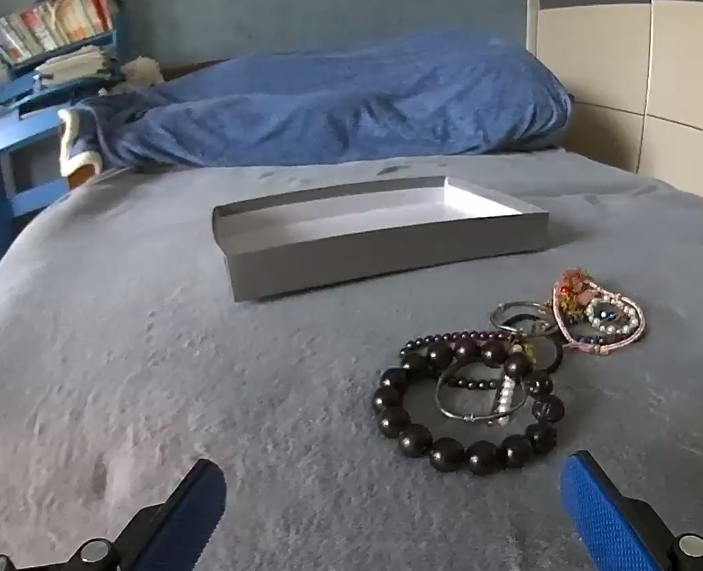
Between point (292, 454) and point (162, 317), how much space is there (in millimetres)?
176

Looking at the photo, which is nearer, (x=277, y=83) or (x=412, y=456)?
(x=412, y=456)

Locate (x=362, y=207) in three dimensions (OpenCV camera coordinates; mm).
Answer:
(12, -94, 494)

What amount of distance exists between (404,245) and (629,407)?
0.199 meters

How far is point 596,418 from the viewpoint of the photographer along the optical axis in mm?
170

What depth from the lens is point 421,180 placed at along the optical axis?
512 mm

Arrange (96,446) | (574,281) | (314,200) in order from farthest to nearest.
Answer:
(314,200)
(574,281)
(96,446)

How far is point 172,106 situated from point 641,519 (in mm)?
1190

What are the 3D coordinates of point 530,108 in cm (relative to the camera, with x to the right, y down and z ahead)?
(45.9, -49.0, 97.8)

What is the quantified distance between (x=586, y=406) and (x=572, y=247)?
252 mm

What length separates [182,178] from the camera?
2.767 feet

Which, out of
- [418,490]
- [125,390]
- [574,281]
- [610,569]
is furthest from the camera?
[574,281]

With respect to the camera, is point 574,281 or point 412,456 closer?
point 412,456

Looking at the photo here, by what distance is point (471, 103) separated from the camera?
101.9 centimetres

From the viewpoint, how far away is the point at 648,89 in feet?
3.906

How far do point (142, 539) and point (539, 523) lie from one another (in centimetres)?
13.1

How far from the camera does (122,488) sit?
0.494ft

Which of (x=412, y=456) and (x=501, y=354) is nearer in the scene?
(x=412, y=456)

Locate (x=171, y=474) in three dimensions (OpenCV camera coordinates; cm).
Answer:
(-8.2, 7.9, 15.8)

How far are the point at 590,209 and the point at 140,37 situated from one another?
180.2cm

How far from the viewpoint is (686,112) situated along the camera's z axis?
104.2 centimetres

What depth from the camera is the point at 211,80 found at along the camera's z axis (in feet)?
3.808

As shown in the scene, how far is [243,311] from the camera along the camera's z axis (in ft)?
0.952
